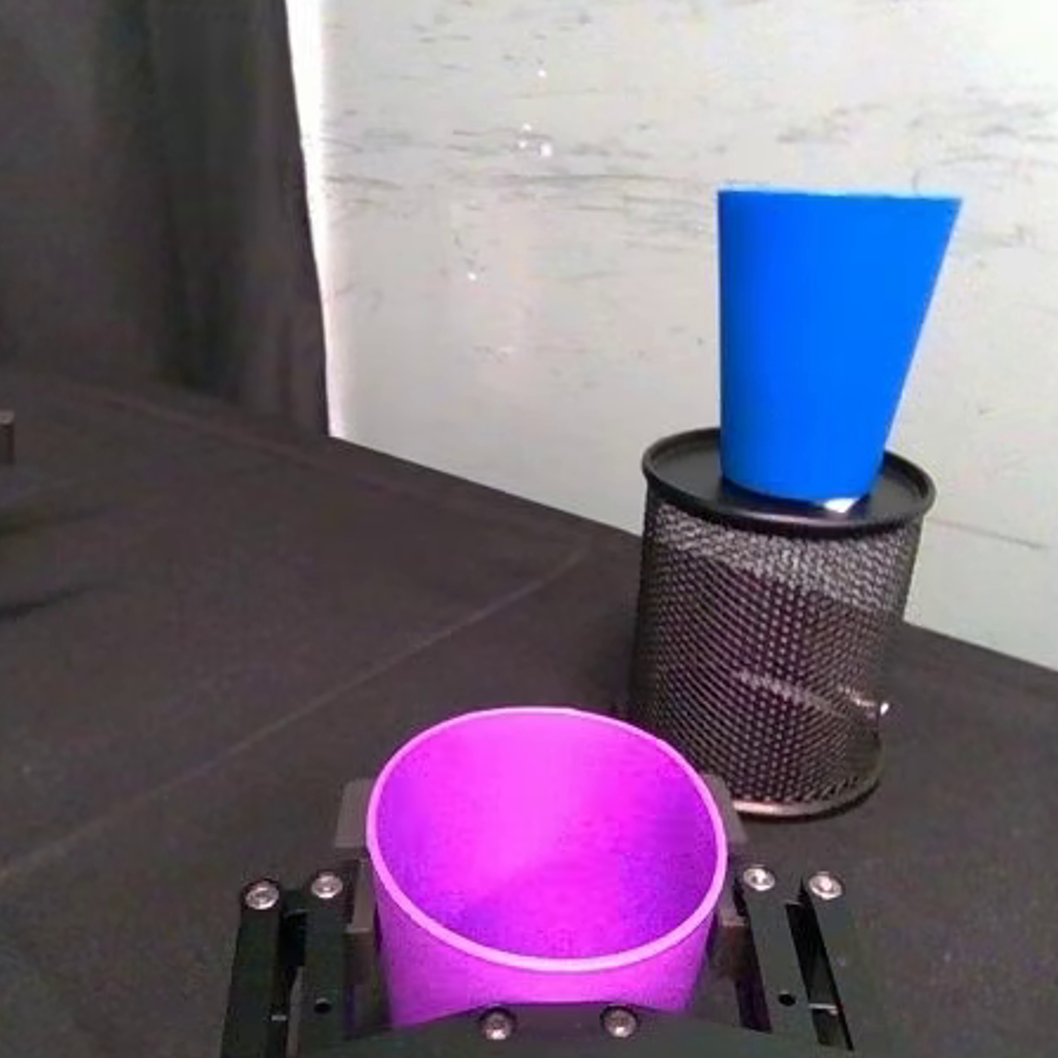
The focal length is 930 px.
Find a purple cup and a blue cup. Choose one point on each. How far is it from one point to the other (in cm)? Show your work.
Purple cup: pixel (544, 841), depth ≈ 16.7 cm
Blue cup: pixel (827, 275), depth ≈ 23.4 cm
Gap across the image ≈ 14.2 cm
Depth gap = 23.4 − 16.7 = 6.7 cm
Total distance = √(gap across the image² + depth gap²) = √(14.2² + 6.7²) = 15.7 cm
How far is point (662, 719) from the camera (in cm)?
29.4
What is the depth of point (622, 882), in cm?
16.2
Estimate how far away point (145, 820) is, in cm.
27.6
